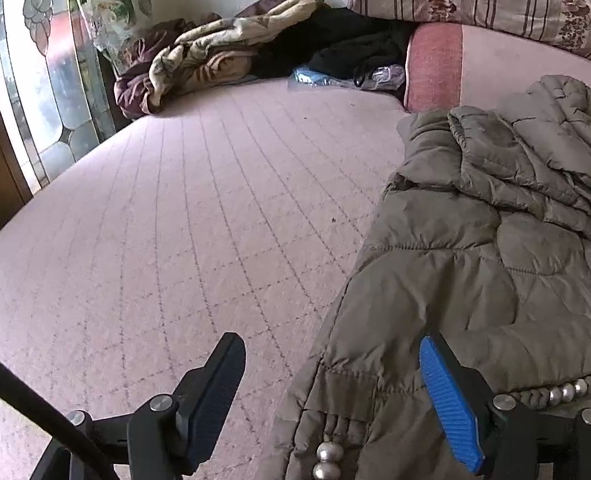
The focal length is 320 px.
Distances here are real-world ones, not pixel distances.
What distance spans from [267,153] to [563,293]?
35.7 cm

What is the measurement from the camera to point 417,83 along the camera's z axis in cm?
54.9

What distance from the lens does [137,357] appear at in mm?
186

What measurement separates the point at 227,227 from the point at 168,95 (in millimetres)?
495

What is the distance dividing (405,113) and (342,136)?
0.619 ft

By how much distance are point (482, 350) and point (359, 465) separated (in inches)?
3.48

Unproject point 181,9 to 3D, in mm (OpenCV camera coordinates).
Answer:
(-399, -755, 812)

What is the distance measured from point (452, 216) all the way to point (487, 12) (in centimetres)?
54.8

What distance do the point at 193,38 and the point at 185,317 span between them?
676 mm

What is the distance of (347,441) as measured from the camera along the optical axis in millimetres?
119

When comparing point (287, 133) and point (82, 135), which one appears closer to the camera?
point (287, 133)

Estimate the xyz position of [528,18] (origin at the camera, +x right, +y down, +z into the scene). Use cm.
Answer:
(43.8, -45.4, 39.4)

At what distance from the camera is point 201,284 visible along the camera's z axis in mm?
234

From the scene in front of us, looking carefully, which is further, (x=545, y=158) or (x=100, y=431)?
(x=545, y=158)

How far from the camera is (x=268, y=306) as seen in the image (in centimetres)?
21.7

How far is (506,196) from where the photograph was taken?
0.772 ft

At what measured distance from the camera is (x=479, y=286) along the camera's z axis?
0.176 m

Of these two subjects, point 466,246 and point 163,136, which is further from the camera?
point 163,136

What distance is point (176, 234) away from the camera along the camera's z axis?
0.286 m

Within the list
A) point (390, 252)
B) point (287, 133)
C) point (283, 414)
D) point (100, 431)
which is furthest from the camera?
point (287, 133)

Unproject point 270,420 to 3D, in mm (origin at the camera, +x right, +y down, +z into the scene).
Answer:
(-16, 97, 154)

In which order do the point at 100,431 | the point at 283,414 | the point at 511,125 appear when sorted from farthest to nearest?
the point at 511,125, the point at 283,414, the point at 100,431

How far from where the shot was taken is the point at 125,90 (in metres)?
0.587
